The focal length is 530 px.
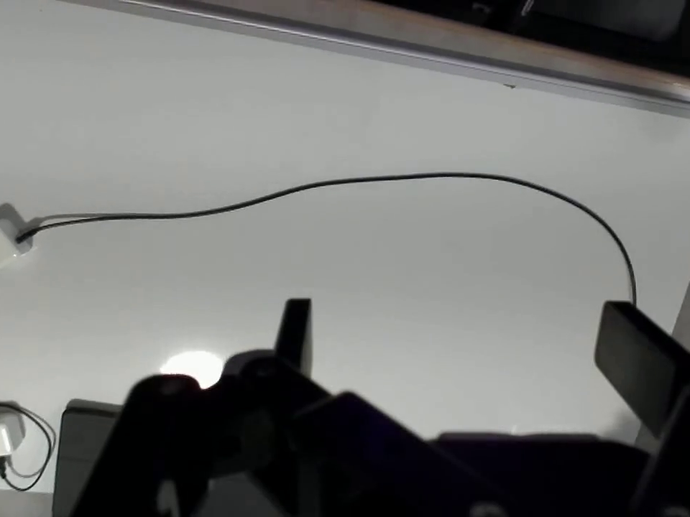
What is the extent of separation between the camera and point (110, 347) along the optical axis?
2.110 feet

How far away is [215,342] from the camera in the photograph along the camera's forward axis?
0.650 meters

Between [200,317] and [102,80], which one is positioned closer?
[102,80]

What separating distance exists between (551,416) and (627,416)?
0.108m

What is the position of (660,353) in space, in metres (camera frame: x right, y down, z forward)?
(0.077, 0.023, 0.126)

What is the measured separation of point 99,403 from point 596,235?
0.646 m

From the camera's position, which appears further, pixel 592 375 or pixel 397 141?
pixel 592 375

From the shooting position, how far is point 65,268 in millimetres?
614

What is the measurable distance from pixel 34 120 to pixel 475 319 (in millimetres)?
548

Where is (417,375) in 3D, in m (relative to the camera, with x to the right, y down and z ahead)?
(0.094, 0.152, 0.677)

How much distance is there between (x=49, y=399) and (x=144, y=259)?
0.219 m

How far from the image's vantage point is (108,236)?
606 mm

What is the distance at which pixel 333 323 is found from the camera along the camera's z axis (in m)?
0.651

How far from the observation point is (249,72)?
1.856ft

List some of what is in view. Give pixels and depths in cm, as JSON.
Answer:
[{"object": "metal rail", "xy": [404, 55], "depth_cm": 56.2}]

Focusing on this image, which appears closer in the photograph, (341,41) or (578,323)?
(341,41)

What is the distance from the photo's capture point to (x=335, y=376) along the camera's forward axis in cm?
67.1

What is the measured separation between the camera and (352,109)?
0.581 metres
